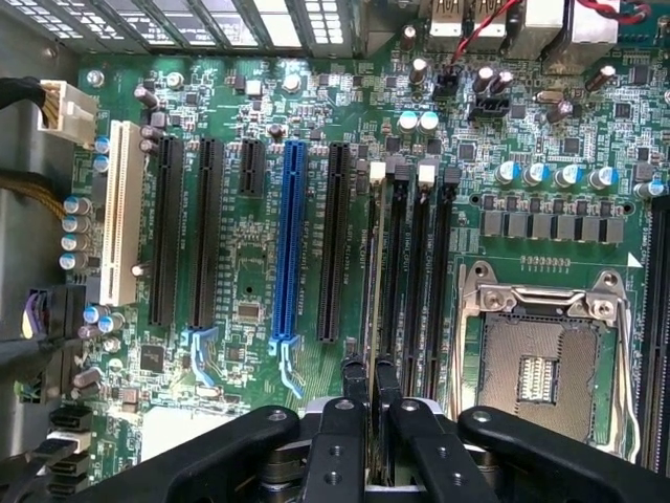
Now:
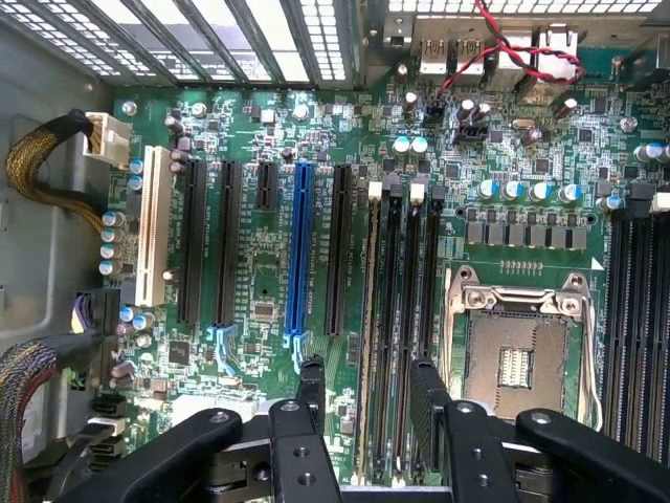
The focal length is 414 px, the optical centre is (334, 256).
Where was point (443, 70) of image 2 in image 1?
[457, 32]
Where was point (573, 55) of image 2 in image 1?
[616, 9]
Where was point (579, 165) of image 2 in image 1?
[615, 145]
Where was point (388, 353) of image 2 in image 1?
[391, 362]
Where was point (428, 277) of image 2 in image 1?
[438, 274]
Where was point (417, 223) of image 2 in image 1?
[425, 212]
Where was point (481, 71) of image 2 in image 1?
[502, 33]
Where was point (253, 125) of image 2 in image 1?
[237, 98]
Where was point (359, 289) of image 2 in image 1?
[357, 288]
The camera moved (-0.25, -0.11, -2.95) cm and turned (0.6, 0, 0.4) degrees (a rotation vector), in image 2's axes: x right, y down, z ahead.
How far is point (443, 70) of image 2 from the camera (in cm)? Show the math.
In image 1: (457, 32)
Lens distortion: small
Without the rotation = (457, 32) rotated by (-0.6, 0, -0.4) degrees = (455, 37)
Parallax in y = 37 - 70 = -33 px
Pixels from centre = 37 - 256 = -219 px
Depth = (focal length * move down - pixels from centre * move ahead) / parallax = (414 * (-0.11) - (-219) * (-2.95)) / (-33) = (-45.54 - 646.05) / (-33) = -691.59 / (-33) = 21.0 cm
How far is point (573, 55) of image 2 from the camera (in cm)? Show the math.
In image 1: (616, 9)
Lens distortion: small
Without the rotation = (616, 9) rotated by (-0.6, 0, -0.4) degrees = (613, 13)
Parallax in y = 13 - 55 = -42 px
Pixels from centre = 13 - 256 = -243 px
Depth = (focal length * move down - pixels from centre * move ahead) / parallax = (414 * (-0.11) - (-243) * (-2.95)) / (-42) = (-45.54 - 716.85) / (-42) = -762.39 / (-42) = 18.2 cm
